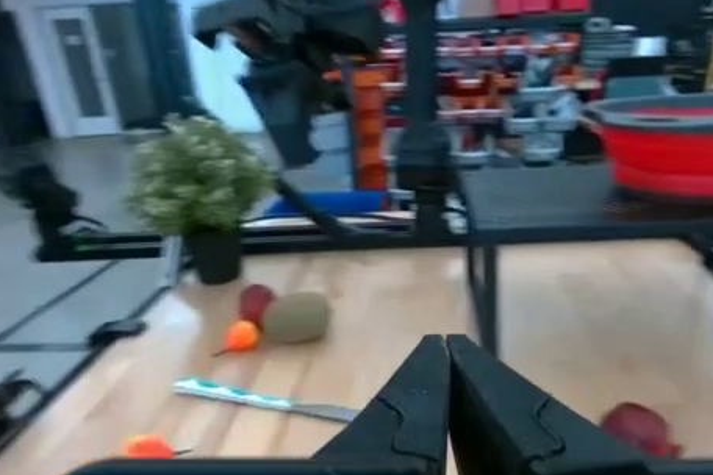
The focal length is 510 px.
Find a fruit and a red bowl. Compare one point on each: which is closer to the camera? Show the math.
Fruit: pixel (257, 296), depth ~ 56.3 cm
Red bowl: pixel (698, 146), depth ~ 40.3 cm
Depths: 40.3 < 56.3
Answer: red bowl
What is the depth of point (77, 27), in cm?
512.4
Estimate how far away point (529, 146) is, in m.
2.450
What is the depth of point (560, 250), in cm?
73.3
